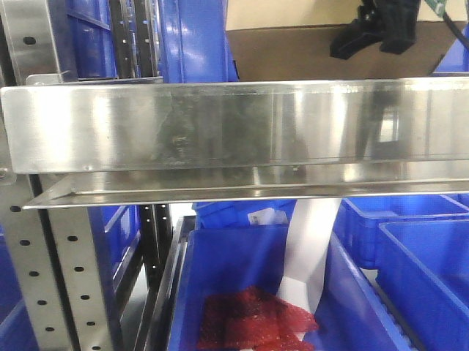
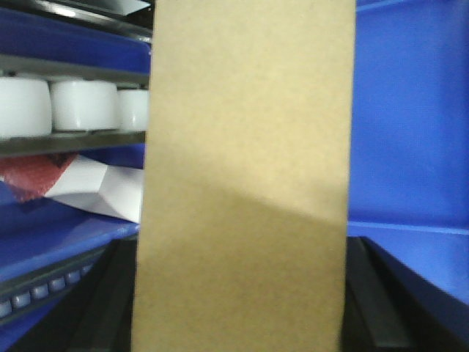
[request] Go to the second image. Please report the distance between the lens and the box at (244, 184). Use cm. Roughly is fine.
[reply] 8
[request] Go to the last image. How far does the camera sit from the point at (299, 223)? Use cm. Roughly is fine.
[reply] 8
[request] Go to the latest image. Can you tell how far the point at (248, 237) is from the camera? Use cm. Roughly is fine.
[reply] 8
